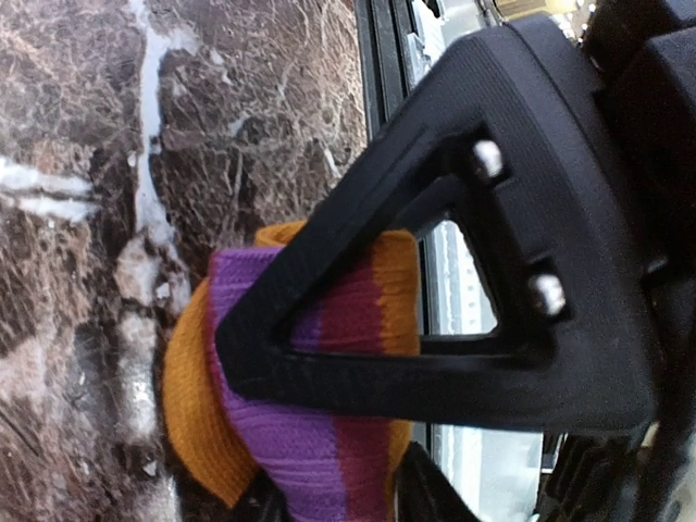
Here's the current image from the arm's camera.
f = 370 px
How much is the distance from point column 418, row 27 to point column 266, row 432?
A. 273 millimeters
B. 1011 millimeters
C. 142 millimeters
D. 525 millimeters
A.

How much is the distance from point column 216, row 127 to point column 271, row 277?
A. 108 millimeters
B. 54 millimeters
B.

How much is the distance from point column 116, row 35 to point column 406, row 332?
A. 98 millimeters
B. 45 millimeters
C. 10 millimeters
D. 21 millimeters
A.

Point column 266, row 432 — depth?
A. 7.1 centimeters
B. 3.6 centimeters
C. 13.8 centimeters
A.

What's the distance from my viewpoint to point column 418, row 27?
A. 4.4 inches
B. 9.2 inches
B.

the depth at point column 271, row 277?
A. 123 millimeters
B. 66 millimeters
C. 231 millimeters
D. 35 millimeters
B.

